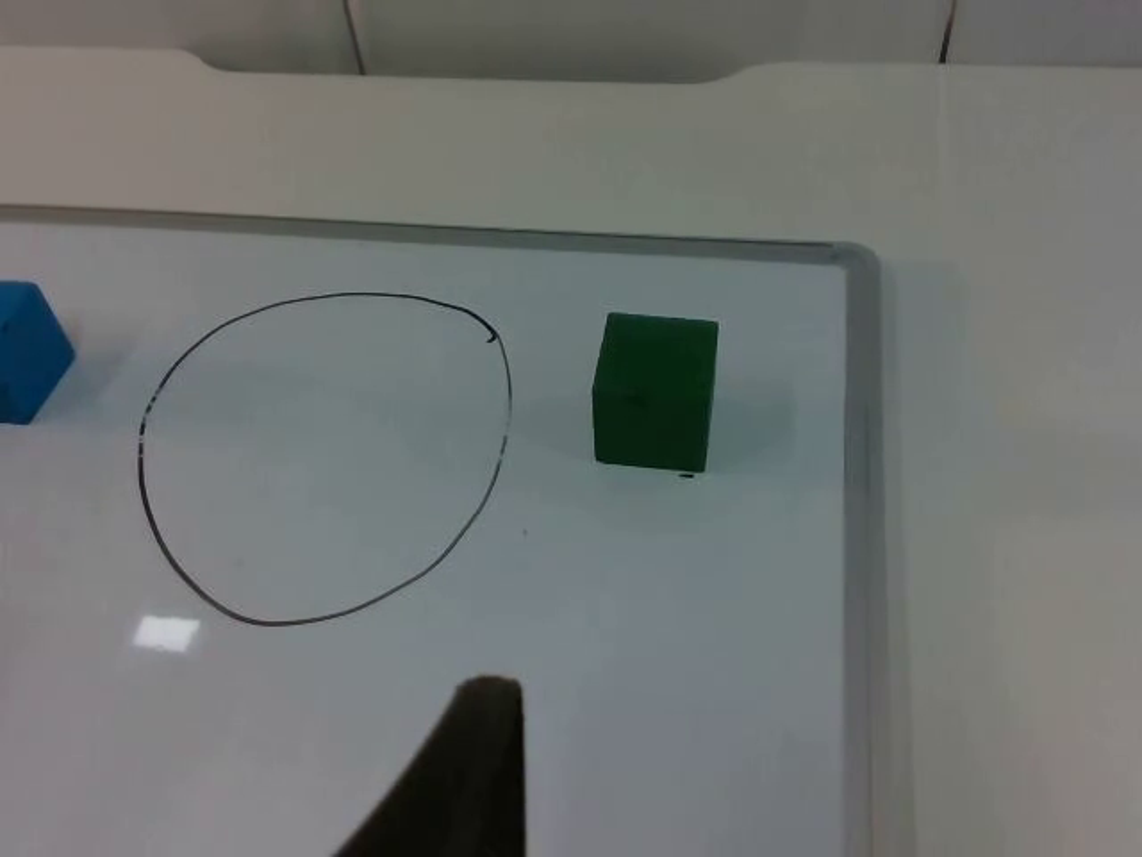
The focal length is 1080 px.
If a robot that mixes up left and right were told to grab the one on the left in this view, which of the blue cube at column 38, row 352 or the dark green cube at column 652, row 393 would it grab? The dark green cube
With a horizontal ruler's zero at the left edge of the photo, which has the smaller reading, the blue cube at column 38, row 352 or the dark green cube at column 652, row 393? The blue cube
